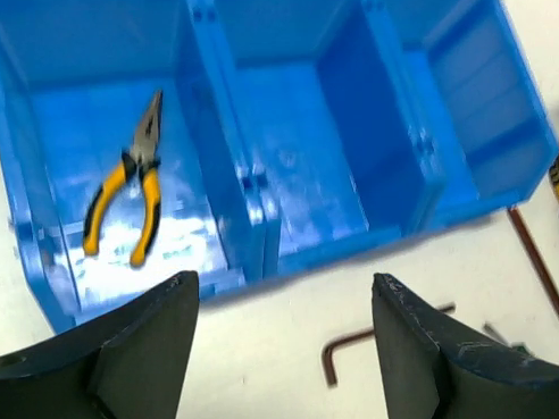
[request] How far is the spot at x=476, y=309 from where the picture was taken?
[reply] 18.7 inches
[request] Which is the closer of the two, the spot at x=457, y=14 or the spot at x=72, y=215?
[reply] The spot at x=72, y=215
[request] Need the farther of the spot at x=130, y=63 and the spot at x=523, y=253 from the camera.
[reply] The spot at x=523, y=253
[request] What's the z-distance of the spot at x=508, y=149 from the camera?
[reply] 18.0 inches
